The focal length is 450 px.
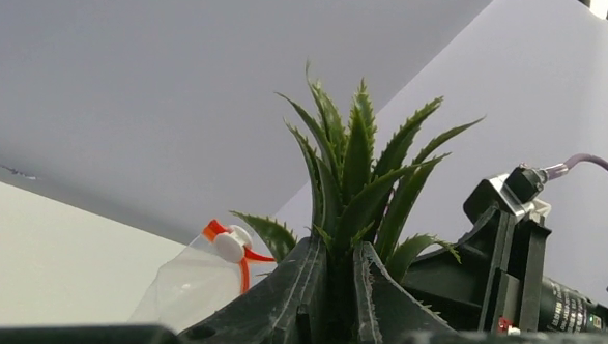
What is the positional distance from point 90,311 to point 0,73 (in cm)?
30.9

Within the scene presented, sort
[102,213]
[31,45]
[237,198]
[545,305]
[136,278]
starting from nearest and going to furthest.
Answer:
1. [545,305]
2. [31,45]
3. [136,278]
4. [102,213]
5. [237,198]

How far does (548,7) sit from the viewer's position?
935 mm

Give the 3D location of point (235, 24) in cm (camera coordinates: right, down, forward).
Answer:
(-10.2, -22.5, 71.5)

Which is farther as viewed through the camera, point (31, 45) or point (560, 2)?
point (560, 2)

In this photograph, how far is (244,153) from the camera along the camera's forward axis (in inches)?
34.78

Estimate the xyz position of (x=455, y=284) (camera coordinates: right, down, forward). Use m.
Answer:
(0.084, 0.063, 0.240)

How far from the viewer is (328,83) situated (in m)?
0.89

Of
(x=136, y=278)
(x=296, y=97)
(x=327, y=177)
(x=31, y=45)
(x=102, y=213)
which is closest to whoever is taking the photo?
(x=327, y=177)

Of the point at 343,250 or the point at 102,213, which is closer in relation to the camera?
the point at 343,250

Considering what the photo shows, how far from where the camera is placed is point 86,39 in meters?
0.62

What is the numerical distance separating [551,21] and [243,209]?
77.1 cm

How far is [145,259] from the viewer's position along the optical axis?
728 mm

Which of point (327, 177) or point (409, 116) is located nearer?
point (327, 177)

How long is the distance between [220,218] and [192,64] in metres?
0.35

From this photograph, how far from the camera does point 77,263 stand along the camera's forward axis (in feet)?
1.96

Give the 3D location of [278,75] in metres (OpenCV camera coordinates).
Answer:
(-0.043, -0.170, 0.813)

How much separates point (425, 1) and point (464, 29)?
169 millimetres

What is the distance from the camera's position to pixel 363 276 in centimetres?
10.4

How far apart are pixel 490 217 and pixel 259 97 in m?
0.61

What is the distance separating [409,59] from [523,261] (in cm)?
79.5

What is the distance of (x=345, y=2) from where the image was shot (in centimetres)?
79.4

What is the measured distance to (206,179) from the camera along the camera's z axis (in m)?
0.87
